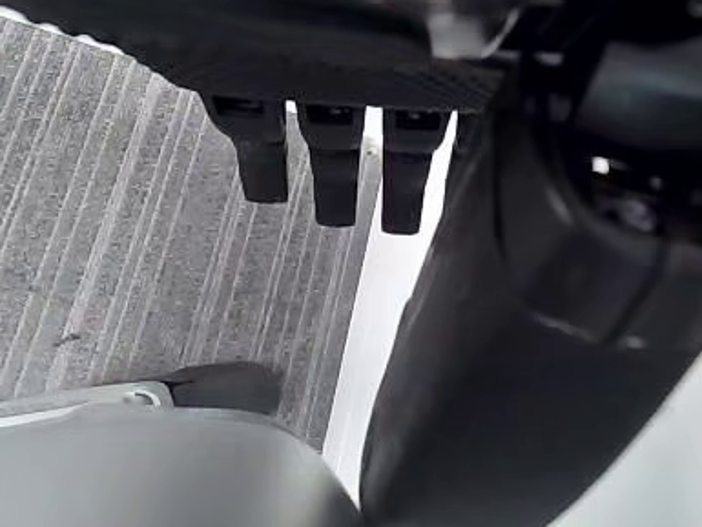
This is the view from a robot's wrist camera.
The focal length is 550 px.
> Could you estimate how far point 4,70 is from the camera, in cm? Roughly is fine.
63
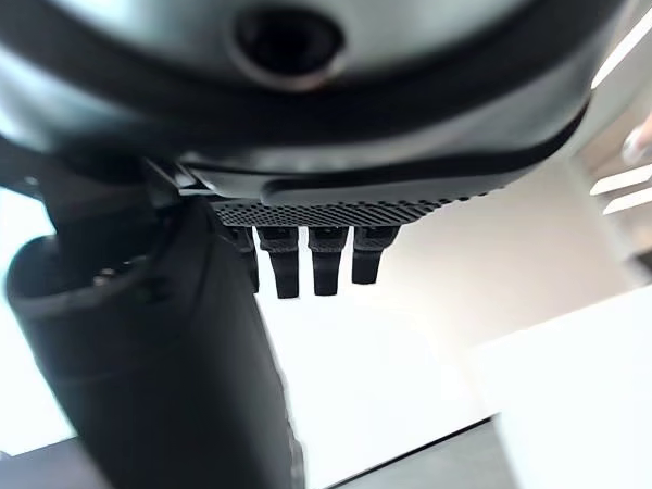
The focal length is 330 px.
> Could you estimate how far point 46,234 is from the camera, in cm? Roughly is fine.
5
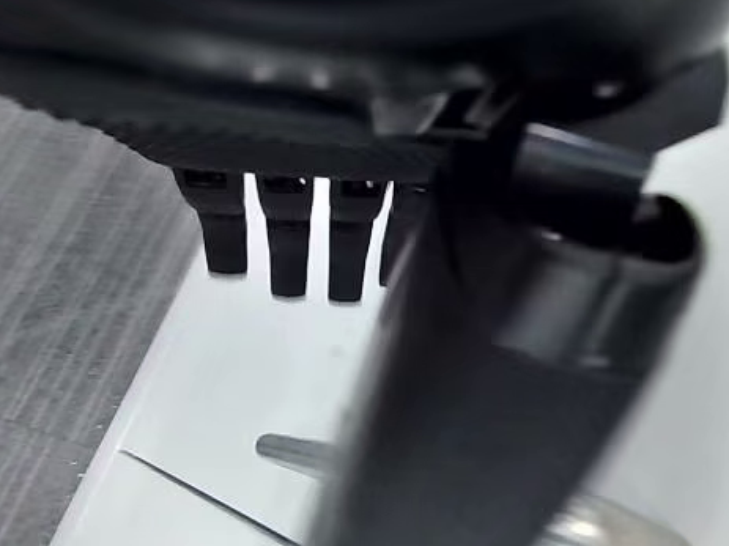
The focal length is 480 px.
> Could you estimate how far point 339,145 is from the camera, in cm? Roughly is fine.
7
